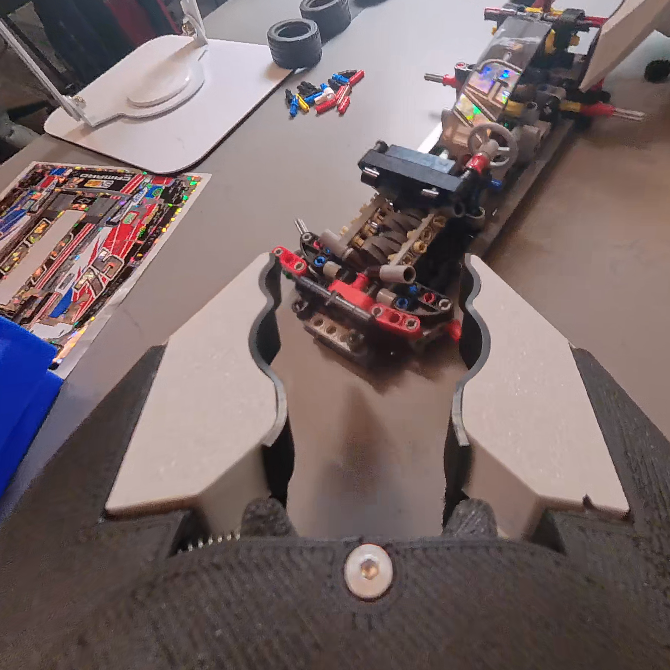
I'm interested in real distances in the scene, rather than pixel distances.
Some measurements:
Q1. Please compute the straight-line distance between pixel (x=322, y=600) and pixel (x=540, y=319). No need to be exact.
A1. 3in or so.

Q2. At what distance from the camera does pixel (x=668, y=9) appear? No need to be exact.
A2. Roughly 6in from the viewpoint.

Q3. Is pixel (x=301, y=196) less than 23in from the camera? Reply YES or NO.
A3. YES

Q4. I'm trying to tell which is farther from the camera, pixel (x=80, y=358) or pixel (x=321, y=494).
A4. It's pixel (x=80, y=358).

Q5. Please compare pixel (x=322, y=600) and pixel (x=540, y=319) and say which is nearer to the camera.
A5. Pixel (x=322, y=600) is closer to the camera.

